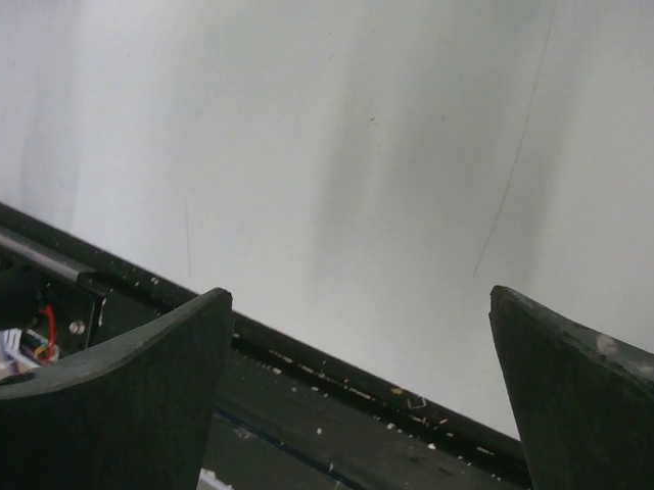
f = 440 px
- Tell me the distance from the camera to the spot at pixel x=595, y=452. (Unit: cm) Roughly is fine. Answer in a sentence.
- The distance between the lens and the spot at pixel x=595, y=452 is 8 cm.
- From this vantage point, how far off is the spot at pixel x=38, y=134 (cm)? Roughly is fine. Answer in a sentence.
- The z-distance from the camera to the spot at pixel x=38, y=134 is 50 cm.
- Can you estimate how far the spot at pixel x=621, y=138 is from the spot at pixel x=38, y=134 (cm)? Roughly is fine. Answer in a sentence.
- From the spot at pixel x=38, y=134 to the spot at pixel x=621, y=138 it is 55 cm.
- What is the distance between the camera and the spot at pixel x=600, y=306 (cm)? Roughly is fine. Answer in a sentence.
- Along the camera's viewing axis, the spot at pixel x=600, y=306 is 26 cm out.
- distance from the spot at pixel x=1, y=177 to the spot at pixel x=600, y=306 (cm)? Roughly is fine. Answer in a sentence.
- The direct distance between the spot at pixel x=1, y=177 and the spot at pixel x=600, y=306 works out to 62 cm.
